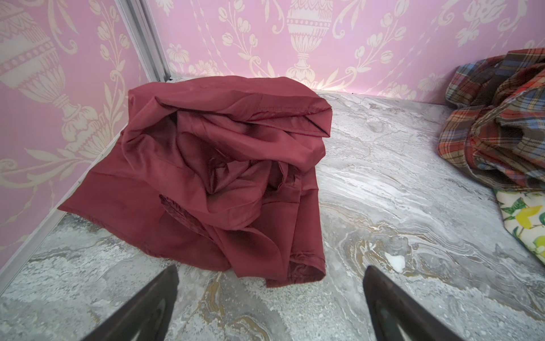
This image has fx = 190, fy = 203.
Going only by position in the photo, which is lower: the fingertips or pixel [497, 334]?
pixel [497, 334]

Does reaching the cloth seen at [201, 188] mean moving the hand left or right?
left

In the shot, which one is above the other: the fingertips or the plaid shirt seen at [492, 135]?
the plaid shirt seen at [492, 135]

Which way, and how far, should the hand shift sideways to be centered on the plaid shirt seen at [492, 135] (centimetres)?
right by 29.7

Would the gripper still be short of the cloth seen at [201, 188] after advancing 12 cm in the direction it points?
no

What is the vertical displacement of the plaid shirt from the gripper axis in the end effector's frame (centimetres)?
up by 1.0

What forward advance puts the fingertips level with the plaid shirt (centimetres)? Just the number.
17.8

